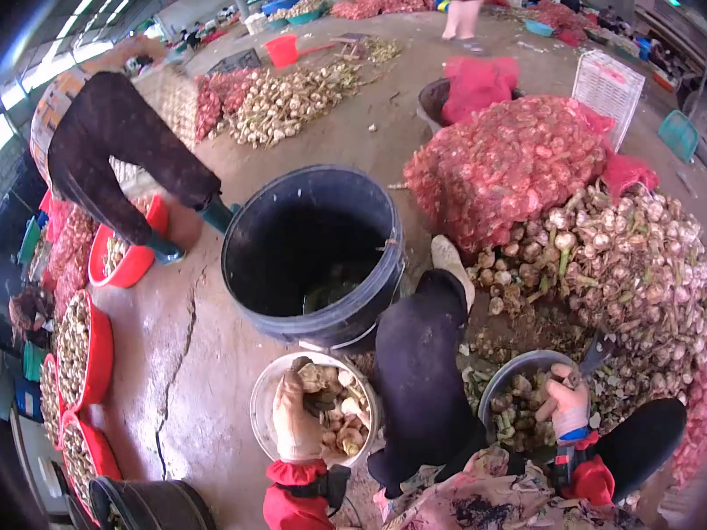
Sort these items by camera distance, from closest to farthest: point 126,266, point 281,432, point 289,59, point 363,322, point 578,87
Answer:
point 281,432, point 363,322, point 578,87, point 126,266, point 289,59

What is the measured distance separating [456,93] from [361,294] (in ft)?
3.358

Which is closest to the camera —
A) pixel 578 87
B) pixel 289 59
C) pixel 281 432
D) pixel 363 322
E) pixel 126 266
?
pixel 281 432

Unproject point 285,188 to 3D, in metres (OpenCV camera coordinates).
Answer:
(-0.165, -0.184, 0.628)

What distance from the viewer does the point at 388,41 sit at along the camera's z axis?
188.9 cm

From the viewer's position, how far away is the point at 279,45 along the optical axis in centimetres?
179.3

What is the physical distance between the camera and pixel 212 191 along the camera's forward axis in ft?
2.799

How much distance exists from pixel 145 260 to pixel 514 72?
2038 mm

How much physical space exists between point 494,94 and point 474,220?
0.673 meters

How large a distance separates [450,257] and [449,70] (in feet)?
3.584

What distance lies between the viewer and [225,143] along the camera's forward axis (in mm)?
1503

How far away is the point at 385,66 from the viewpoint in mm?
1672

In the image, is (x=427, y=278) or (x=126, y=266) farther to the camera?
(x=126, y=266)

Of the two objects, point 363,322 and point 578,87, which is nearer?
point 363,322

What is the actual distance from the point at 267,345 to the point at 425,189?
28.40 inches

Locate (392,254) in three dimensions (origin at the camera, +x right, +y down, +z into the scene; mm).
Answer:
(63, -17, 444)

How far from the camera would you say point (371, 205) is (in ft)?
2.016

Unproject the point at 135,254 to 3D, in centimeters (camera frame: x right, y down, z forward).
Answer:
(-106.9, -5.8, 102.2)

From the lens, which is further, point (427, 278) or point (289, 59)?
point (289, 59)

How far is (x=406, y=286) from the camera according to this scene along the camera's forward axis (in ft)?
2.852

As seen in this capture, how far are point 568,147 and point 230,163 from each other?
159.0 cm

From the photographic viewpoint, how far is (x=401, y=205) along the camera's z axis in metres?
0.986

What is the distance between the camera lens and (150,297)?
1.077 metres
